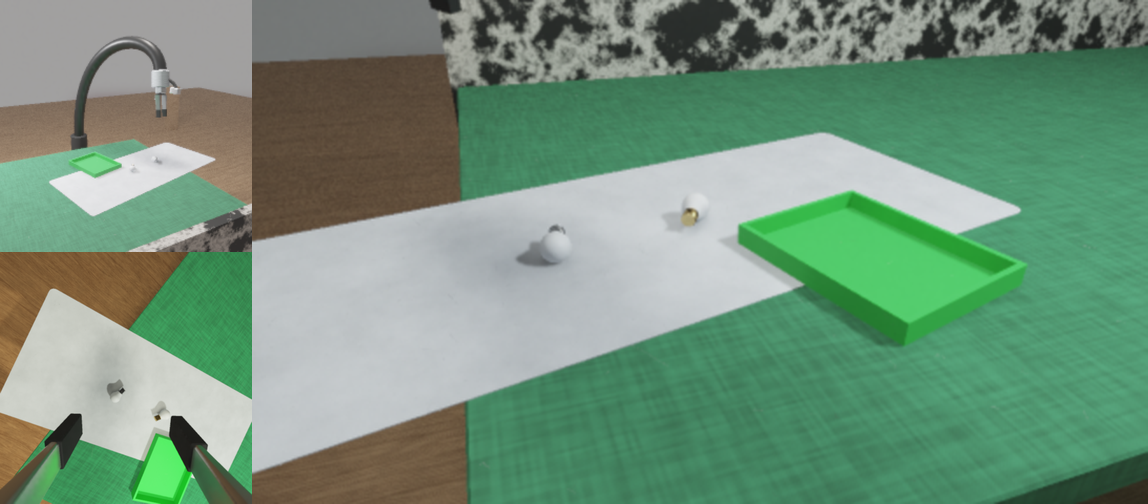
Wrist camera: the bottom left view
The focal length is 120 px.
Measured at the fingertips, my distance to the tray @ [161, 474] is 35.4 cm.
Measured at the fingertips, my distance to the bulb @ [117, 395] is 18.2 cm.
